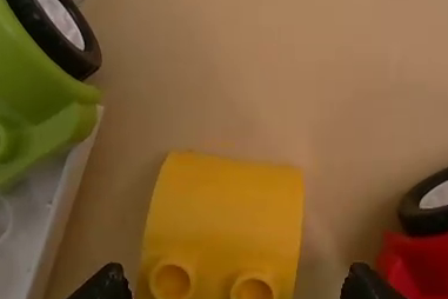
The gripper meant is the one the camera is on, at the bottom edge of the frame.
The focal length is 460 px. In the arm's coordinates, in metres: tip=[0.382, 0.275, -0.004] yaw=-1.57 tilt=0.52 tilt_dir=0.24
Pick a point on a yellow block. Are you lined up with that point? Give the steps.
Yellow block: at (222, 237)
Where the gripper would land: (233, 290)
Gap right in the image ≈ -0.001 m
Gap up in the image ≈ 0.012 m
Image right, in the arm's axes = (cos(yaw), sin(yaw)) = (cos(-1.57), sin(-1.57)) = (0.001, -1.000)
Image up, in the arm's axes = (-sin(yaw), cos(yaw)) = (1.000, 0.001)
Move = gap right × image right + gap up × image up = -0.001 × (0.001, -1.000) + 0.012 × (1.000, 0.001) = (0.012, 0.001) m
Target = tip + move = (0.382, 0.275) + (0.012, 0.001) = (0.394, 0.276) m
Distance to move = √(0.012² + 0.001²) = 0.012 m
Lined up (within 0.02 m)? 0.012 < 0.02, so yes
